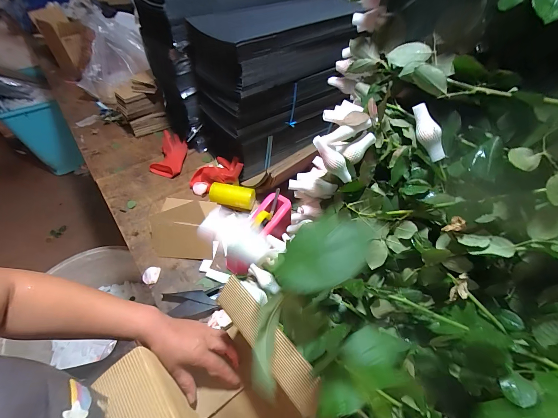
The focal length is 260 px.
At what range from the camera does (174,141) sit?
94.7 cm

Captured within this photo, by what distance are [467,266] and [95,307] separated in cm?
54.0

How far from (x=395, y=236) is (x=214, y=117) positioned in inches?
23.58

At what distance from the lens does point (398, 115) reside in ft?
1.399

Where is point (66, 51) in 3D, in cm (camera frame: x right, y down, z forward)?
(-113.4, -84.2, 137.6)

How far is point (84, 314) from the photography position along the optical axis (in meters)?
0.380

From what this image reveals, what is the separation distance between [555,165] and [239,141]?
0.604 metres

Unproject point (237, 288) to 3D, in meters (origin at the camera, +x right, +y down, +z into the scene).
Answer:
(-0.062, 0.119, 0.384)

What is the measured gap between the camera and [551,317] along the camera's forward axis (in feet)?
0.986

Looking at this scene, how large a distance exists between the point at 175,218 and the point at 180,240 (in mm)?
61

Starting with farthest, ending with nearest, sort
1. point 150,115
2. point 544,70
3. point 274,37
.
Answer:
point 150,115
point 274,37
point 544,70

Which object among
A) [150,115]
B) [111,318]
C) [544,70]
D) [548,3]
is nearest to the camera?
[548,3]

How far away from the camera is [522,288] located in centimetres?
36.3

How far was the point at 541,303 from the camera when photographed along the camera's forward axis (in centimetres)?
33.3

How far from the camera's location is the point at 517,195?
310 mm

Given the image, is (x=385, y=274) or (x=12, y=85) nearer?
(x=385, y=274)

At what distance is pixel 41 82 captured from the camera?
183.3cm

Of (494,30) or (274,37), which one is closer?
(494,30)

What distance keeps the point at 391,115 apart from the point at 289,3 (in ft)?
1.900

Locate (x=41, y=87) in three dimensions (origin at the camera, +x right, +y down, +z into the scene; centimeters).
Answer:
(-168.3, -85.7, 182.4)

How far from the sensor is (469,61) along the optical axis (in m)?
0.322

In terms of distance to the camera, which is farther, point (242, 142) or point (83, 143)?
point (83, 143)

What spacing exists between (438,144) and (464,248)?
15.4 cm
